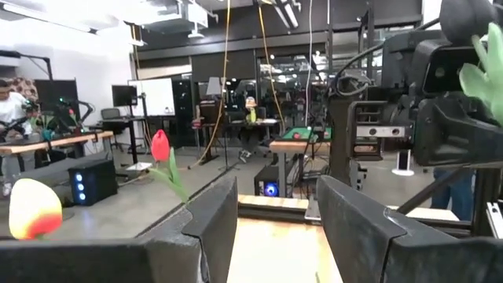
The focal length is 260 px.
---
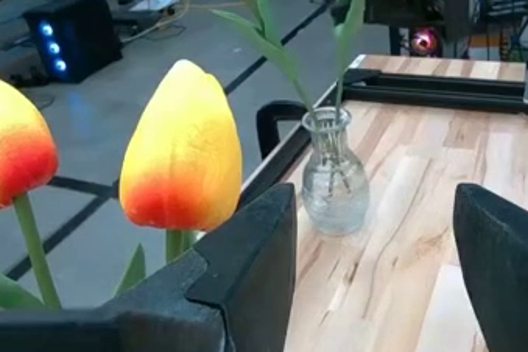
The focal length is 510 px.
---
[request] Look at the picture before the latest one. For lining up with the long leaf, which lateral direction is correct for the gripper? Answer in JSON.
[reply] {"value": "left"}
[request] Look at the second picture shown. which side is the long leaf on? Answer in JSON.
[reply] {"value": "right"}
